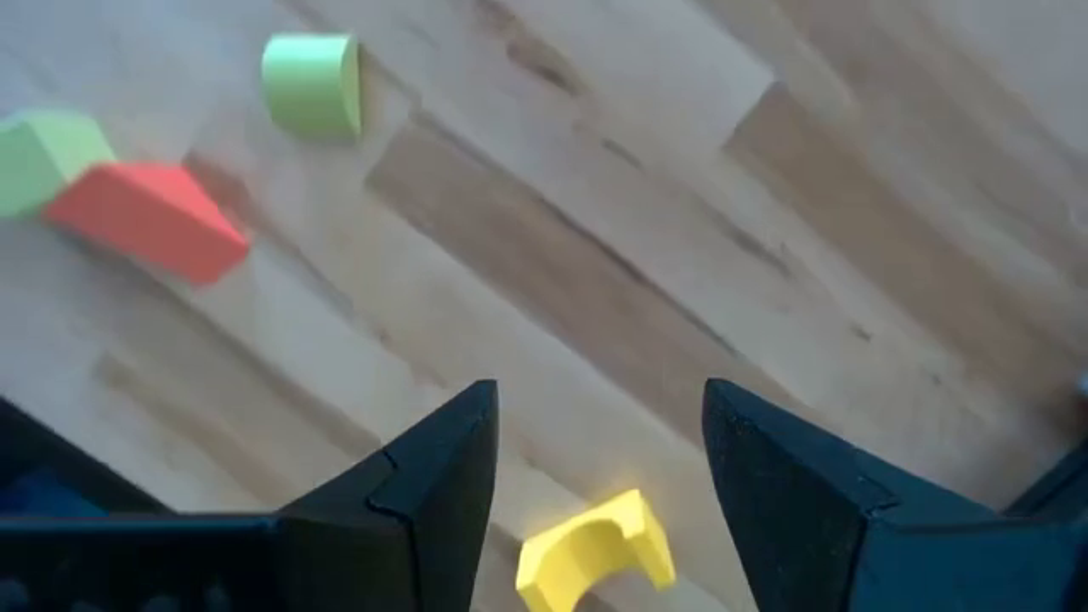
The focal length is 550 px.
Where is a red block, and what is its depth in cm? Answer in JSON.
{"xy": [138, 206], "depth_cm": 19.6}
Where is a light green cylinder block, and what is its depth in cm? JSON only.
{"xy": [308, 62], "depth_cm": 19.5}
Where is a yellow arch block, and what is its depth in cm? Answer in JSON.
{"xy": [609, 541], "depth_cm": 24.5}
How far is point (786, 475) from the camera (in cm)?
7.6
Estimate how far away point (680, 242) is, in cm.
22.3
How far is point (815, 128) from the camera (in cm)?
21.1
